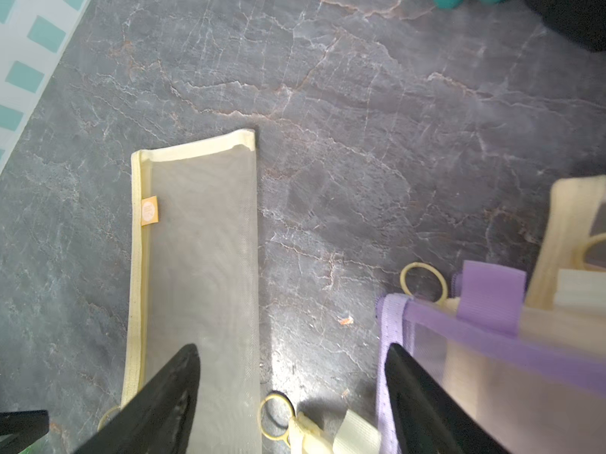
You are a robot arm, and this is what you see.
depth at pixel (17, 16): 28 cm
depth at pixel (494, 349): 10 cm
depth at pixel (439, 237): 14 cm
depth at pixel (536, 215): 13 cm
depth at pixel (430, 211): 15 cm
depth at pixel (427, 367): 14 cm
pixel (249, 305) depth (from camera): 18 cm
estimated 3D distance, pixel (536, 215) to pixel (427, 367): 9 cm
